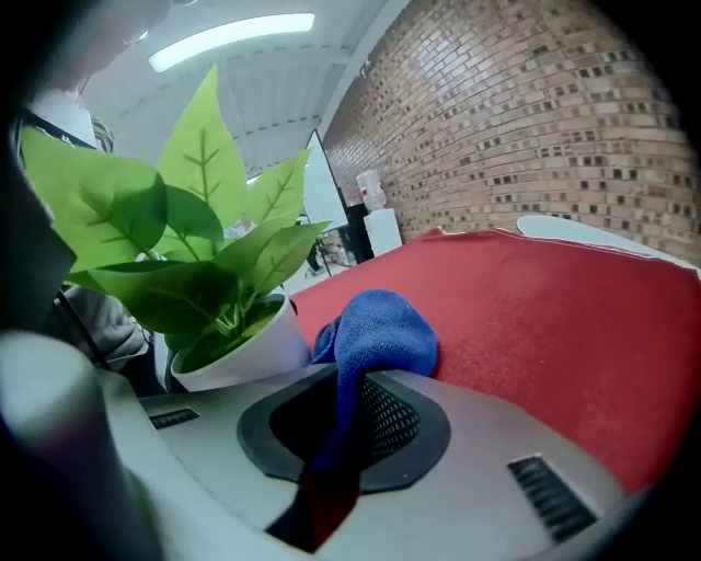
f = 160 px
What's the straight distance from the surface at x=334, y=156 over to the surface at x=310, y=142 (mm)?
1747
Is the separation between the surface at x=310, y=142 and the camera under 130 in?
Yes.
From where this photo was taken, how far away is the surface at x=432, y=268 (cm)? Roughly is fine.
27
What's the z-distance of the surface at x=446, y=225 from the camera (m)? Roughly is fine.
1.46
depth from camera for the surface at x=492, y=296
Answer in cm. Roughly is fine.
15
